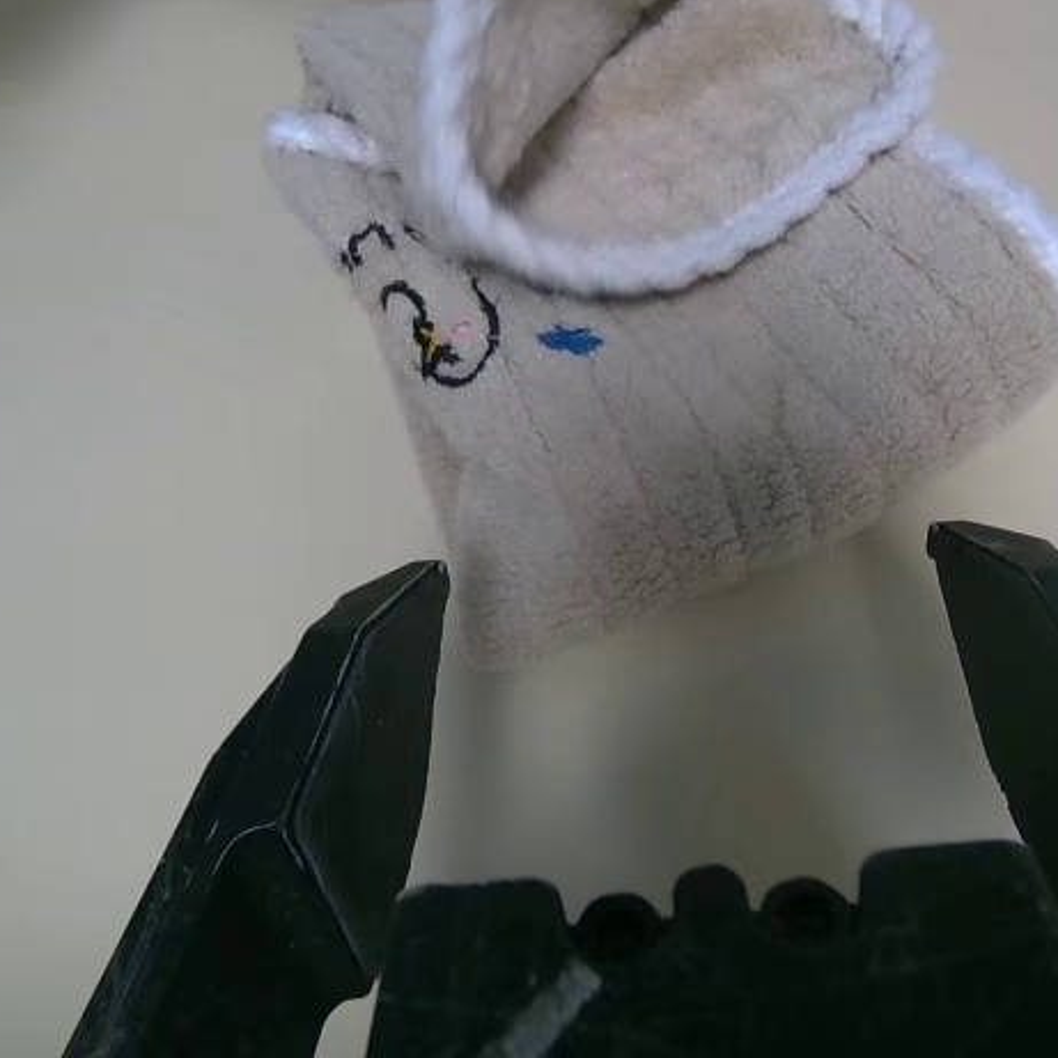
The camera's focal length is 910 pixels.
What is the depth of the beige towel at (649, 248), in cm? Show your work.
Real size ~ 12.2 cm
Edges: (384, 353), (941, 133)
Size in the image = sqrt((941 - 384)**2 + (353 - 133)**2) = 599 px
Distance = focal length * real size / size in the image = 910 * 12.2 / 599 = 18.5 cm
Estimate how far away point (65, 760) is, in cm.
15.2
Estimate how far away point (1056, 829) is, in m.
0.09
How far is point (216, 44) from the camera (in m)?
0.25
